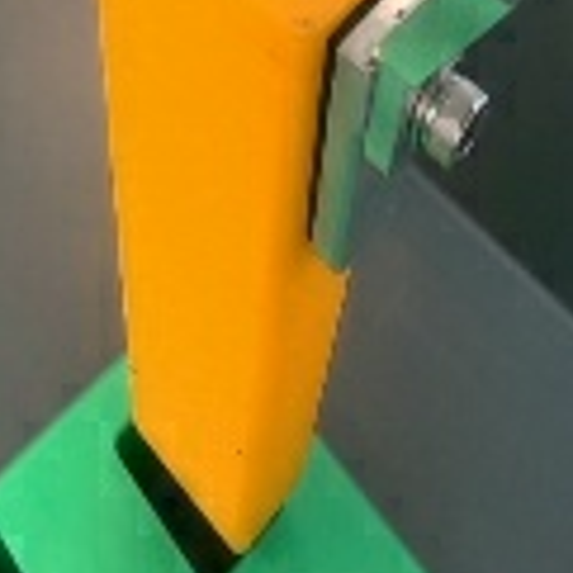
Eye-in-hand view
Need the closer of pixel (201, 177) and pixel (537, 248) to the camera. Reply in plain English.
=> Pixel (201, 177) is nearer the lens.
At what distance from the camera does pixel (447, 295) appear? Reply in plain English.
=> Its depth is about 35.3 centimetres.
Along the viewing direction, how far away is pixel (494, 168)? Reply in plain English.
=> 35.2 centimetres from the camera.
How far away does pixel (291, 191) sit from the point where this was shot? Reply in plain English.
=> 12.6 centimetres, roughly.
